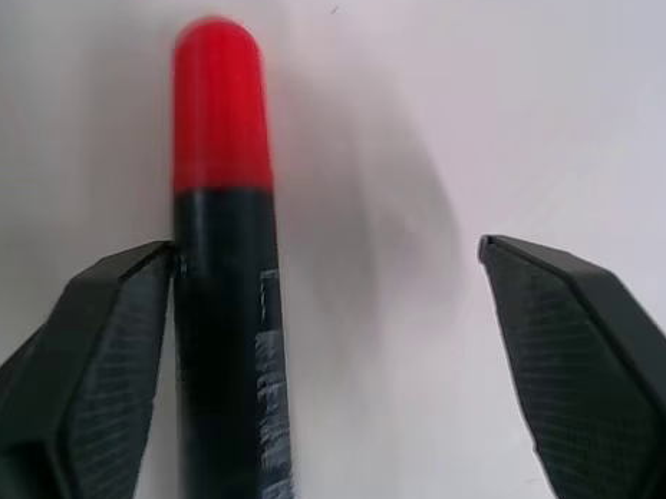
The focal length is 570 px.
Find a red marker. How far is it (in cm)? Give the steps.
Pixel: (223, 281)
Edge pixels: (174, 290), (279, 283)
Size in pixels = √((279 - 174)² + (290 - 283)²) = 105 px
Actual size ≈ 1.7 cm
Depth = focal length × actual size / size in pixels = 570 × 1.7 / 105 = 9.2 cm
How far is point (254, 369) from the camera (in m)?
0.090
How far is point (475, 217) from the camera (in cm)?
11.3
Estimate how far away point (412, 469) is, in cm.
10.3
